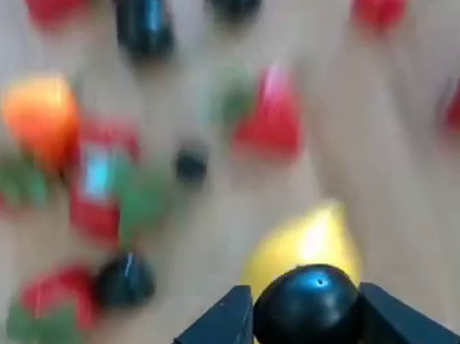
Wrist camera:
Query: Because of the yellow lemon at (303, 250), which side of the frame is the safe lane, right or left?
Result: left
Query: Is a small leftward camera yaw a good way to centre the dark round berry at (307, 318)?
Result: no
Query: Suppose the photo is turned upside down. Does the dark round berry at (307, 318) end up nearer the bottom than the yellow lemon at (303, 250)?
Result: no
Query: If the yellow lemon at (303, 250) were knocked straight sideways toward the closer of the photo's left and right edges, which edge would it head for, left or right?
Result: right
Query: If the dark round berry at (307, 318) were pushed to the right in the image, would it end up nearer the photo's centre?
Result: no
Query: For a time-of-flight sensor at the lens, would the yellow lemon at (303, 250) or the dark round berry at (307, 318) return its echo earlier? Answer the dark round berry at (307, 318) or the yellow lemon at (303, 250).
Result: the dark round berry
